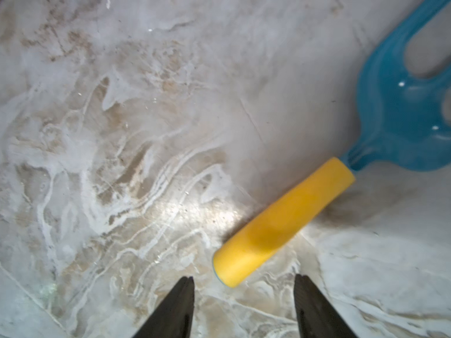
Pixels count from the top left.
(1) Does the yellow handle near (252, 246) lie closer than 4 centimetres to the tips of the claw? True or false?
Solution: True.
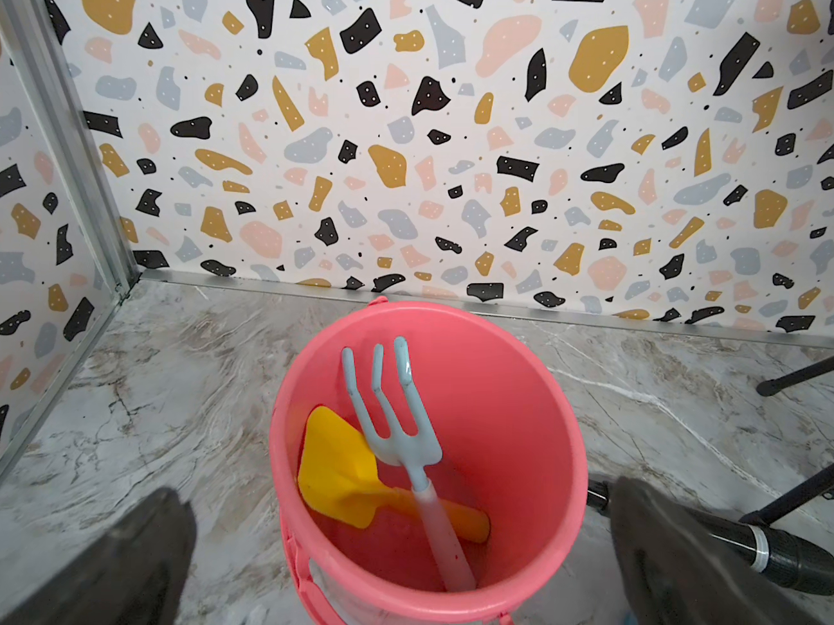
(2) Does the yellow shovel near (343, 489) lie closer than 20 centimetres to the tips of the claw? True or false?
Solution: False.
